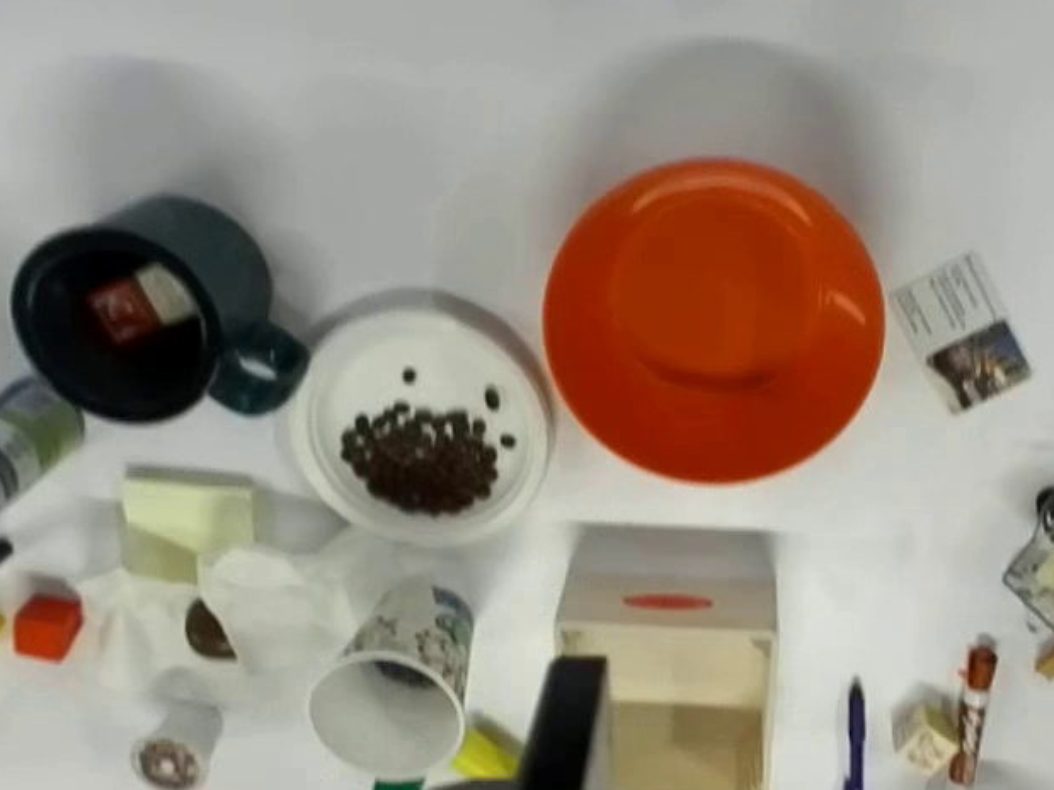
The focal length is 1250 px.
true length of the printed card ... 81 mm.
width of the printed card in scene ... 52 mm.
closer: the wooden box or the dark green mug ... The dark green mug.
the red packet camera distance ... 657 mm.
